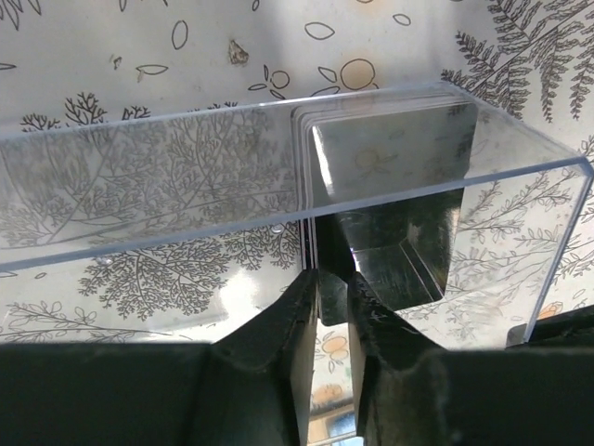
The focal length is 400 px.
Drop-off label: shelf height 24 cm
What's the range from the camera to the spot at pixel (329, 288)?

~15.1 cm.

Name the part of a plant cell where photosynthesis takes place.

Photosynthesis takes place in the chloroplasts.

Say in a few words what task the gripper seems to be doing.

Handling a flat, shiny item in a clear box.

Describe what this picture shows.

Dark gripper fingers reach toward a flat, shiny, dark rectangular item by a clear plastic container, over a white surface printed with leaves and branches.

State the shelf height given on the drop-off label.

The shelf height is 24 cm.

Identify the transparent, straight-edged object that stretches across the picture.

It is a clear plastic box or tray.

